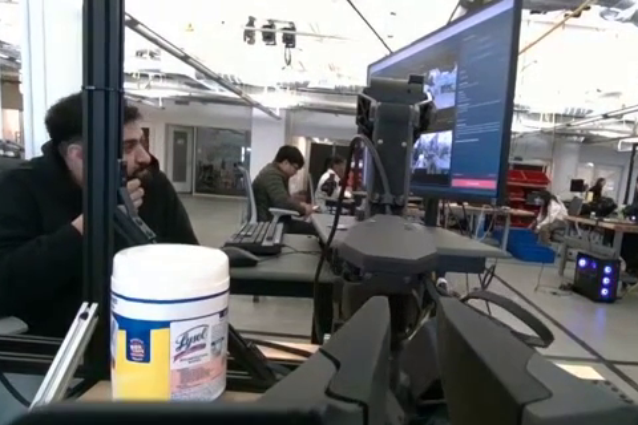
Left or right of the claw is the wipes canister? left
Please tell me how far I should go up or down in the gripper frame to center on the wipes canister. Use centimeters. down 14.6 cm
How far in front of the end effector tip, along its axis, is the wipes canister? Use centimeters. ~24.0 cm
